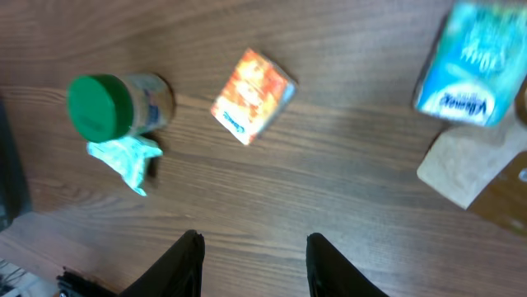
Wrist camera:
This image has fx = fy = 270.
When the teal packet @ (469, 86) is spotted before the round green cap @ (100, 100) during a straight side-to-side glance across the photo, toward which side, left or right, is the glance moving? Left
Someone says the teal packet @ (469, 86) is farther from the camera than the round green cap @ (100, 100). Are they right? No
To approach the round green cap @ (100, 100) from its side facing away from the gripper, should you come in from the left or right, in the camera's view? Left
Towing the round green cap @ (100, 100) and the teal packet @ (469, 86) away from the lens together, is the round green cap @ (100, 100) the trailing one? No
